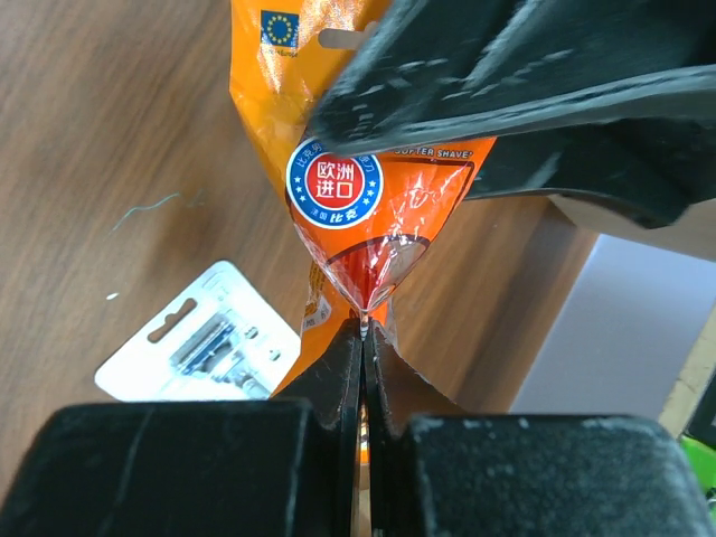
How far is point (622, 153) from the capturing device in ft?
0.538

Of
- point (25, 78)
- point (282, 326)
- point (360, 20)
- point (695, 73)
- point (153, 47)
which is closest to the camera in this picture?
point (695, 73)

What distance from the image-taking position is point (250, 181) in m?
0.276

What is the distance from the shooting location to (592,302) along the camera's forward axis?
60.7 cm

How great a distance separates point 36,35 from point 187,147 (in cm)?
7.8

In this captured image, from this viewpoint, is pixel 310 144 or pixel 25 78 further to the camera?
pixel 25 78

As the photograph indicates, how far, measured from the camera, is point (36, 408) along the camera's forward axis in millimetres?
240

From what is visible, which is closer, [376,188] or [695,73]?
[695,73]

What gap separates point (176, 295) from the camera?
269mm

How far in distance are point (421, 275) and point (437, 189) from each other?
0.967 ft

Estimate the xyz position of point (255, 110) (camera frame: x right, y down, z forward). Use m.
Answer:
(-0.028, -0.042, 0.112)

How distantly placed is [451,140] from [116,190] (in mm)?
202

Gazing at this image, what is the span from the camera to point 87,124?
0.214 meters

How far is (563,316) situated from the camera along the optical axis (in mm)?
622

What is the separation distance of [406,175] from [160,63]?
0.600ft

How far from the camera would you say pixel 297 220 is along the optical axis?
0.385 ft

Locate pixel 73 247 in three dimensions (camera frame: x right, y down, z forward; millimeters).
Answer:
(-153, -14, 227)

